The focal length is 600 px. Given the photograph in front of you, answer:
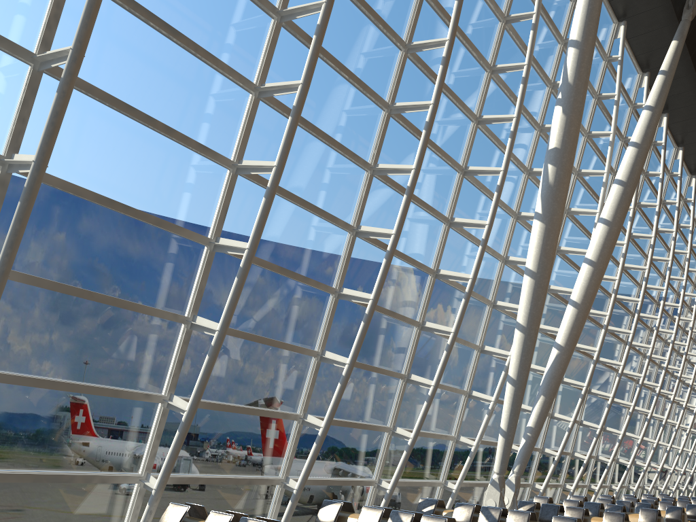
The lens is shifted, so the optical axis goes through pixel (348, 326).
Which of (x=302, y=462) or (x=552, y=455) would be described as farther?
(x=552, y=455)

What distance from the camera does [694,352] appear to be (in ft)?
104

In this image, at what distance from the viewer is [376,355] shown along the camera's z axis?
37.8 feet

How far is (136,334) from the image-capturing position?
25.4ft

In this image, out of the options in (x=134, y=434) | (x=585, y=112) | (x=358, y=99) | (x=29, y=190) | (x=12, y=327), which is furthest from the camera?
(x=585, y=112)

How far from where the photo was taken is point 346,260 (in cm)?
1031

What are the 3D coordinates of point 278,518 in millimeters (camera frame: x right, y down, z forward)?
(-1201, 3324, 10326)

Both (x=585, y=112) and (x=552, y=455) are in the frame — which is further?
(x=552, y=455)

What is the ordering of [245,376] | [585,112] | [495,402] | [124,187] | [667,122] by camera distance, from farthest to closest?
[667,122] > [585,112] > [495,402] > [245,376] > [124,187]

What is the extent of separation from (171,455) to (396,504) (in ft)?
21.6

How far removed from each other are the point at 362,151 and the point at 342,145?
606mm

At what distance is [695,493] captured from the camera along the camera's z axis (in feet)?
130

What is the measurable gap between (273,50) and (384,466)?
26.5ft

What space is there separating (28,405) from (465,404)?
9.91m

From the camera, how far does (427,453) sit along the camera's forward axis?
13.6 meters

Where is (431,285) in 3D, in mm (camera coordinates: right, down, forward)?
(1715, -829, 12346)

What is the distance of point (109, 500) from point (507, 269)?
1058 cm

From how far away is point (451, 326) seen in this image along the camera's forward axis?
43.8ft

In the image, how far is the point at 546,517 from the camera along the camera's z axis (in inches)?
522

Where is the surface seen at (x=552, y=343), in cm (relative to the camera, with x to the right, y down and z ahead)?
(603, 52, 1768)

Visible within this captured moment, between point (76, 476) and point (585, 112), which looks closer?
point (76, 476)

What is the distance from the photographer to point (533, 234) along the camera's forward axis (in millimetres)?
12262

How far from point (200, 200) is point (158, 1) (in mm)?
2388
